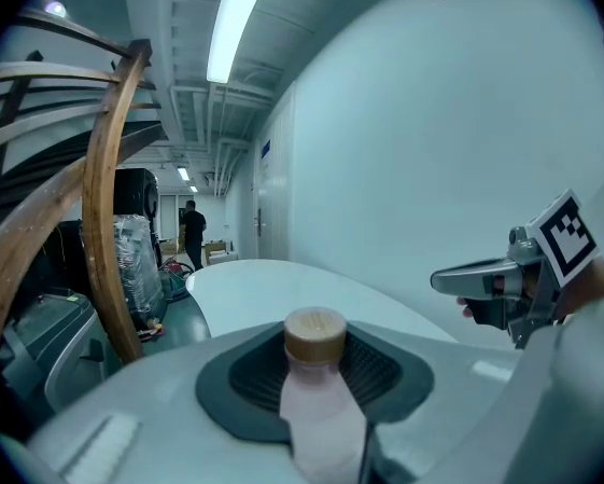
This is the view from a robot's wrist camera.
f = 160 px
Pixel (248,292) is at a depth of 0.538 m.
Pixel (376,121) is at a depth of 0.478 m.
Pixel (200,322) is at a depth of 1.379 m.
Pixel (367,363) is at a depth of 0.065 m.
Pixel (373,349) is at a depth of 0.064 m.
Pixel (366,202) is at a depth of 0.564 m.
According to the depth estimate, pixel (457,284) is 0.128 m from the camera.
